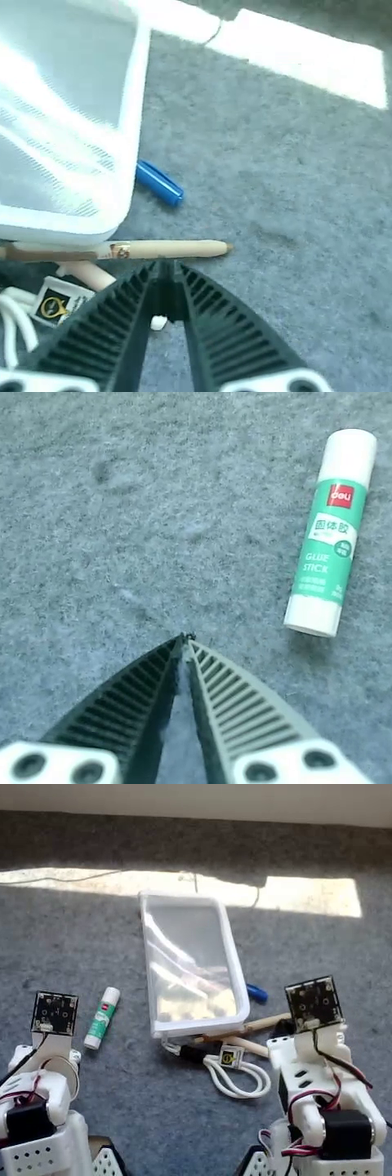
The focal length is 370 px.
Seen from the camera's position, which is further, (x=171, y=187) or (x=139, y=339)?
(x=171, y=187)

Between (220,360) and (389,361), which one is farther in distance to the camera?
(389,361)

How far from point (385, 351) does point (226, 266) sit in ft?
0.379

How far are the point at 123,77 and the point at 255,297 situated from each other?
0.618 feet

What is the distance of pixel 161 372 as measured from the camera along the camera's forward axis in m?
0.210

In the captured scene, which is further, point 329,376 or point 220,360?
point 329,376

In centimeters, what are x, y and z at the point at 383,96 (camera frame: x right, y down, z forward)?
(16.5, -8.8, 32.6)

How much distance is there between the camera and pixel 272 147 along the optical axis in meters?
0.283

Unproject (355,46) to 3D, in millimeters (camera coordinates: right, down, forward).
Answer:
(148, -139, 345)

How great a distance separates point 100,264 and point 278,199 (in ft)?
0.432

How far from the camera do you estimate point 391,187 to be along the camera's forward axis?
0.289 metres

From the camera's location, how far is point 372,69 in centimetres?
33.7

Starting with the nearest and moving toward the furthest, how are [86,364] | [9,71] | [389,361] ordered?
[86,364] → [389,361] → [9,71]

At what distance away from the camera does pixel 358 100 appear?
0.319m

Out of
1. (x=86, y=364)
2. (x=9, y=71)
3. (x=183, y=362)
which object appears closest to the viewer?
(x=86, y=364)

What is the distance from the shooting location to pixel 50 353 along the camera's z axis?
0.083m

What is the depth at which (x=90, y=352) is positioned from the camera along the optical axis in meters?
0.084

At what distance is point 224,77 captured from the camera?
301 mm

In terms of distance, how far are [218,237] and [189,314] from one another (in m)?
0.146

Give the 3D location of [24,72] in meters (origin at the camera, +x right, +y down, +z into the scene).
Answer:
(-0.125, -0.090, 0.268)

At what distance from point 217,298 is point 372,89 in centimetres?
29.2

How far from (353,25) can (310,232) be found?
8.79 inches

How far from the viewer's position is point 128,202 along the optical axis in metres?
0.204
